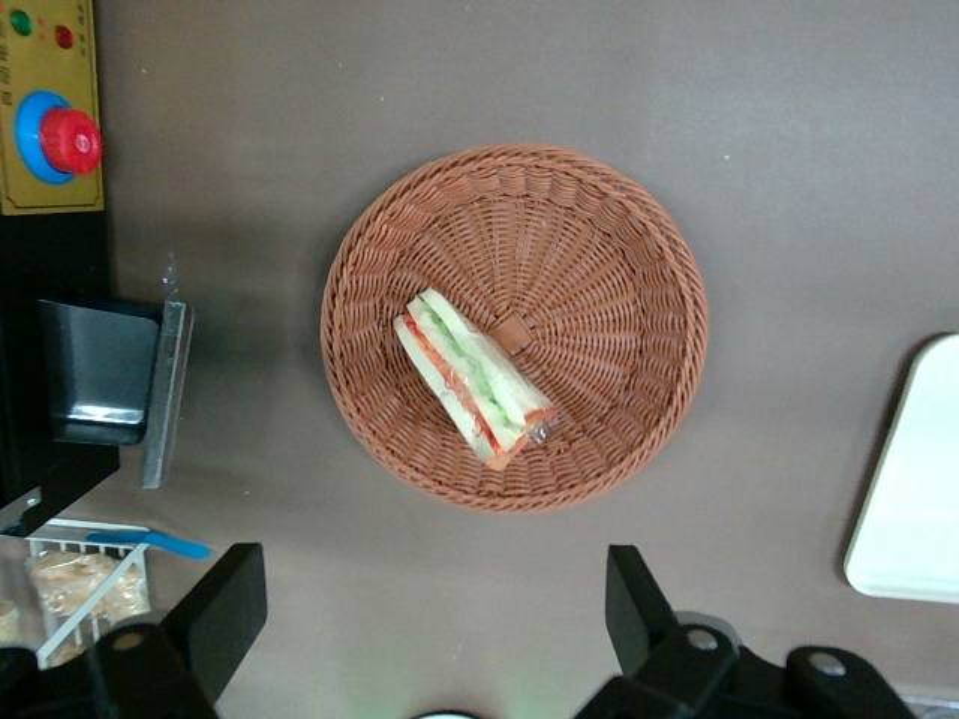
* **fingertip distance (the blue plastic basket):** no blue plastic basket in view
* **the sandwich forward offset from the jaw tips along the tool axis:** 257 mm
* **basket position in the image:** (600,270)
